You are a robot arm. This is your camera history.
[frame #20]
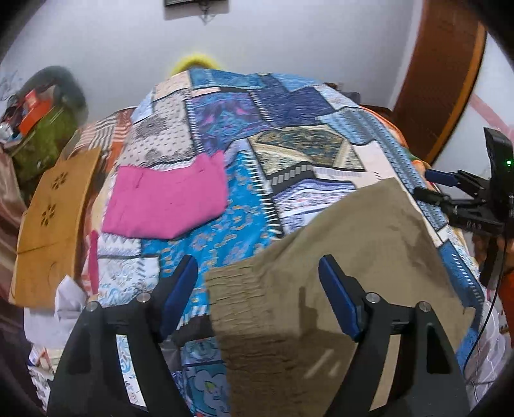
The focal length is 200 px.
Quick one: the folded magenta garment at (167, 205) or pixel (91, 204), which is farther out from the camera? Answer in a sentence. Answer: Pixel (91, 204) sits farther back.
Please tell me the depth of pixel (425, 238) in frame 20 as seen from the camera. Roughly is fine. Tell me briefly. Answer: Estimated at 10 inches.
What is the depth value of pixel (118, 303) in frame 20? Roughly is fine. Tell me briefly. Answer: 8 inches.
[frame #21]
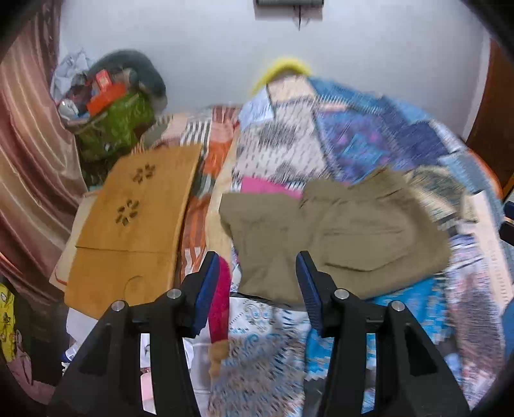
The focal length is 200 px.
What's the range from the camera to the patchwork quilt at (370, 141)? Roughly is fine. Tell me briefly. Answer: Roughly 16 inches from the viewpoint.
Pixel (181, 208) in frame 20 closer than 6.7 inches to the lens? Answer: No.
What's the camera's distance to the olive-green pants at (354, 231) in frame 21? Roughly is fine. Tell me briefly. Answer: Maybe 9 inches.
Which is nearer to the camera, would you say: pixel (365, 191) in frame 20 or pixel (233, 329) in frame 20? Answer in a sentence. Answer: It looks like pixel (233, 329) in frame 20 is nearer.
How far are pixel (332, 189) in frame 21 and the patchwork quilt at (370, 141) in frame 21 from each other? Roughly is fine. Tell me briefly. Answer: roughly 10 inches
